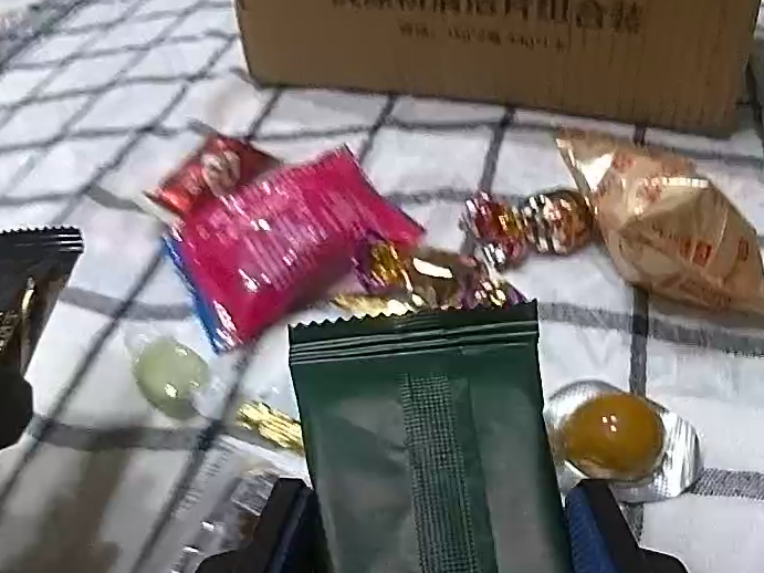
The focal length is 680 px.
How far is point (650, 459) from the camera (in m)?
0.170
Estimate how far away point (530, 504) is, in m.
0.116
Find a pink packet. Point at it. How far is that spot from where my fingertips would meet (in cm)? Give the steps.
Where the fingertips would meet: pixel (445, 500), depth ≈ 12.9 cm
Pink packet: pixel (261, 251), depth ≈ 21.3 cm
Forward = object depth - fingertip depth = 21.3 - 12.9 = 8.4 cm
Right of the fingertips ≈ -5.8 cm
Down from the fingertips ≈ -5.6 cm
Straight-line distance = √(forward² + right² + down²) = √(8.4² + (-5.8)² + (-5.6)²) = 11.6 cm
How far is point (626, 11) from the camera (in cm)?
24.6
